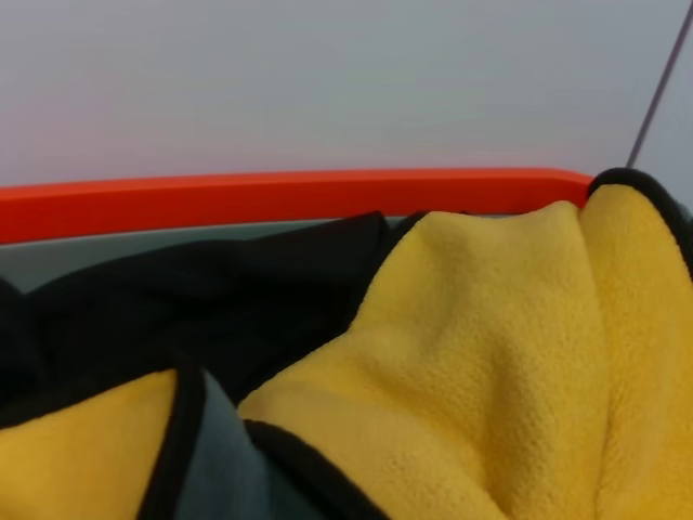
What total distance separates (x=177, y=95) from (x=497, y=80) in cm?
16.1

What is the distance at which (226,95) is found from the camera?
0.314 meters

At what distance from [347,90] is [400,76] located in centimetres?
2.7

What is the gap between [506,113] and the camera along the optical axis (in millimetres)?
353

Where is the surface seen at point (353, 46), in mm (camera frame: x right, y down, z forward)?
(7, -103, 314)

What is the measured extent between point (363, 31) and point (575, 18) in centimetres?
10.7

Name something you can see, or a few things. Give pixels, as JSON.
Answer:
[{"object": "orange-red bar", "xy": [272, 195]}, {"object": "towel", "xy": [488, 358]}, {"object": "dark fabric mass", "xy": [218, 303]}]

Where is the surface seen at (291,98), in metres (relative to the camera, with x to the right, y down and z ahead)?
(-0.023, -0.080, 0.322)

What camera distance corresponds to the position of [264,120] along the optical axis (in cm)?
32.5

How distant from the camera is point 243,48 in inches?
11.92

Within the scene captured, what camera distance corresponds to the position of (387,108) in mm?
337

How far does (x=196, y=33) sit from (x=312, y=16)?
0.172ft

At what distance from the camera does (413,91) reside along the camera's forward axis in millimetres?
334

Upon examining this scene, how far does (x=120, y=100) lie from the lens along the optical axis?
30.7cm

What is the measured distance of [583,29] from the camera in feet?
1.084
